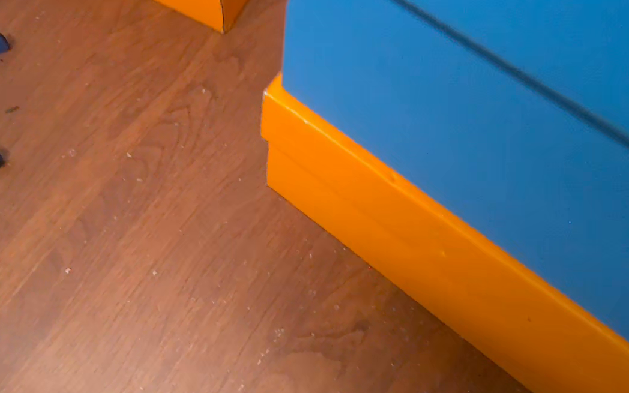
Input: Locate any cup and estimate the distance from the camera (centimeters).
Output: I don't see the cup anywhere in the frame.
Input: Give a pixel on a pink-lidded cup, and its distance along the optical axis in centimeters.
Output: I can't find the pink-lidded cup in this picture.
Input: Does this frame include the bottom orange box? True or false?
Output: True.
